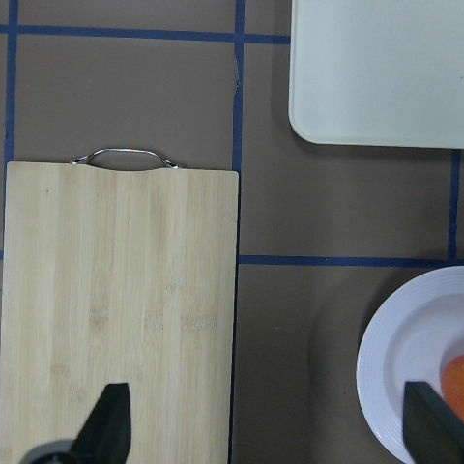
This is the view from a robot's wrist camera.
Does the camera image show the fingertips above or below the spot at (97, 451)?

above

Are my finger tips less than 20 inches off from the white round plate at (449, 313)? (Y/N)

Y

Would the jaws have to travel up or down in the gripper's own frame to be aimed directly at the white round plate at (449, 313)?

down

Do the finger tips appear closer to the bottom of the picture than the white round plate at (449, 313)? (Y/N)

Y

